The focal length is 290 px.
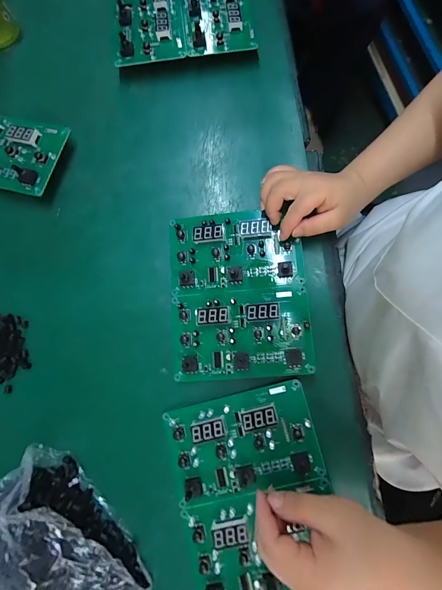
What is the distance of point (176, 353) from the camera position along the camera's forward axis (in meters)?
0.372

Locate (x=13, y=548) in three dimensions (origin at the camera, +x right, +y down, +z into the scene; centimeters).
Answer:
(-19.4, 23.6, 33.1)

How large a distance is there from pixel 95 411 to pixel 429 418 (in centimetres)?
34.9

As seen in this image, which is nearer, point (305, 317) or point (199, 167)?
point (305, 317)

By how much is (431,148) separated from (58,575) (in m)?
0.600

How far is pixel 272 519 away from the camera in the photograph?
26.6cm

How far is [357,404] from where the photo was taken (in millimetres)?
354

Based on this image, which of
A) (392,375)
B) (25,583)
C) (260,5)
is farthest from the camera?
(260,5)

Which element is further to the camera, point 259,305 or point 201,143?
point 201,143

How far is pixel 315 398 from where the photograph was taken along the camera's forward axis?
14.17 inches

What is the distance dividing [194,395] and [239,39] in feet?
1.577

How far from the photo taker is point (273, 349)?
34.7cm

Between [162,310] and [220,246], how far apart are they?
108 mm

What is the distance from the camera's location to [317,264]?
1.206ft

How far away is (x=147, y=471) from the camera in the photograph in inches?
14.63

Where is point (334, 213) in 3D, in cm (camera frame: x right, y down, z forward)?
(13.0, -9.5, 31.2)

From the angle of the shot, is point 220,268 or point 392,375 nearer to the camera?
point 392,375

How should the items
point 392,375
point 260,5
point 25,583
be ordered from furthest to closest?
point 260,5, point 25,583, point 392,375

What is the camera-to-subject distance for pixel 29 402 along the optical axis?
0.393m

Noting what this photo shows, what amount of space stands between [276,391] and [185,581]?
22.4cm

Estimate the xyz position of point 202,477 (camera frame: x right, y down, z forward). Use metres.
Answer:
(-0.016, 0.199, 0.357)

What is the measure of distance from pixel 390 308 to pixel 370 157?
218 millimetres

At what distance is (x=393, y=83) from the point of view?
3.050 ft
